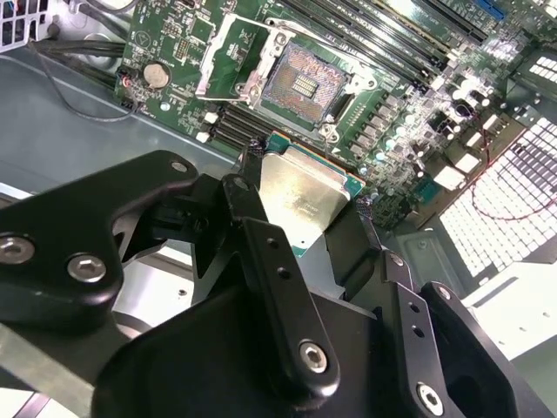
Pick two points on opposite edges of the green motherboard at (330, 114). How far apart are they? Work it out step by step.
Real span ≈ 30.3 cm
Endpoints: (145, 114), (497, 114)
Apparent span = 497 - 145 = 352 px
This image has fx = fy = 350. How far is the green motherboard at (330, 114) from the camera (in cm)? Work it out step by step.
Depth = focal length × real span / apparent span = 350 × 30.3 / 352 = 30.1 cm
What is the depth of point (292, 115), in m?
0.303
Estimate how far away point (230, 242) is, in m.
0.094
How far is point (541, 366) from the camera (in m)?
0.595
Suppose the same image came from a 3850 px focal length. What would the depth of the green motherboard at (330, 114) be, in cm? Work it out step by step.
Depth = focal length × real span / apparent span = 3850 × 30.3 / 352 = 331.4 cm
